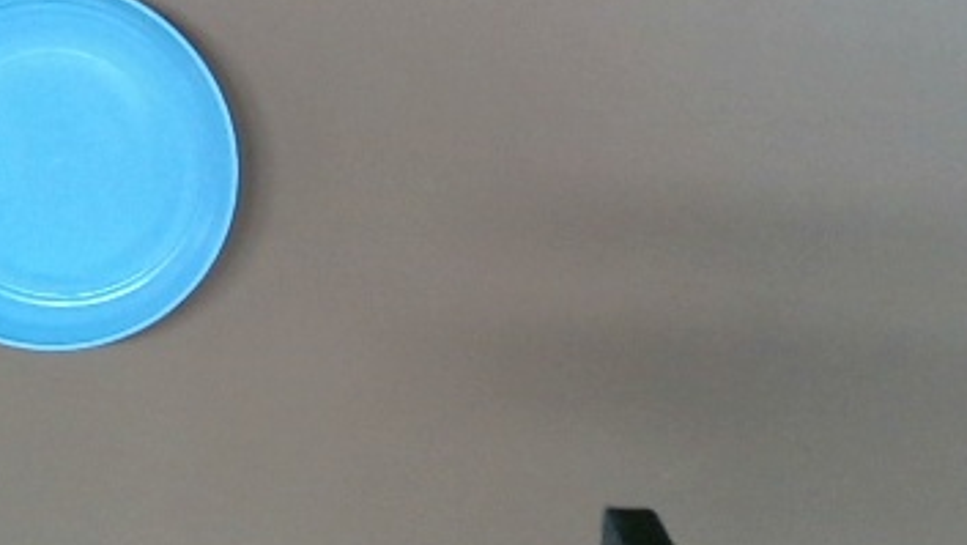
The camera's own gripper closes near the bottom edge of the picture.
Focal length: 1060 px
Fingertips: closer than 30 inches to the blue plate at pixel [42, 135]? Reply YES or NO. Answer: YES.
